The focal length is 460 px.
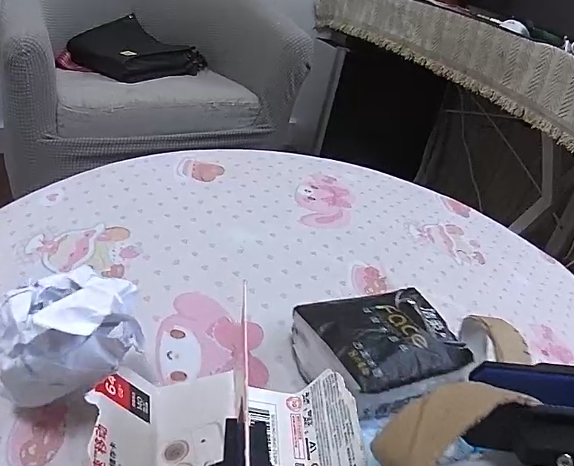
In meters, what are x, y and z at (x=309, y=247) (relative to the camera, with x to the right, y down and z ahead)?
(0.014, 0.008, 0.270)

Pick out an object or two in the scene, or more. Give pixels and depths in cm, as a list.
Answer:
- grey armchair (138, 86): 100.0 cm
- white card package (175, 441): 12.9 cm
- pink round table (249, 212): 28.8 cm
- crumpled paper ball (65, 340): 12.9 cm
- strip (435, 421): 10.8 cm

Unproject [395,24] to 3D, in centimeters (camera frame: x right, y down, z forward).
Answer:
(32.9, -63.2, 123.6)

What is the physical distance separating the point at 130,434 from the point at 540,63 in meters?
1.017

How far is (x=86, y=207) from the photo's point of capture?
0.256 meters

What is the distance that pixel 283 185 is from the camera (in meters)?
0.331

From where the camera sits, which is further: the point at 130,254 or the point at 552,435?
the point at 130,254

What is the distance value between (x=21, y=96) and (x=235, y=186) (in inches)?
27.30

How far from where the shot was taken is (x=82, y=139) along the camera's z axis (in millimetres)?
877

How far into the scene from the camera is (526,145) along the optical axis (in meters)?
1.334

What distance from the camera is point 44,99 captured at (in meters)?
0.789

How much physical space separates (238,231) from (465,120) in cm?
153.8

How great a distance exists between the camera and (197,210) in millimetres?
278

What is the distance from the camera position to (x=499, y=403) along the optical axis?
0.114 m

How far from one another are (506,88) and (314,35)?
35.55 inches

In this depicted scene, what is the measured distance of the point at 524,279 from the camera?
0.306 m

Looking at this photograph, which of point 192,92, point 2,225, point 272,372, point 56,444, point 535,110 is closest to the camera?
point 56,444

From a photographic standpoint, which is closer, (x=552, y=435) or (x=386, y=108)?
(x=552, y=435)
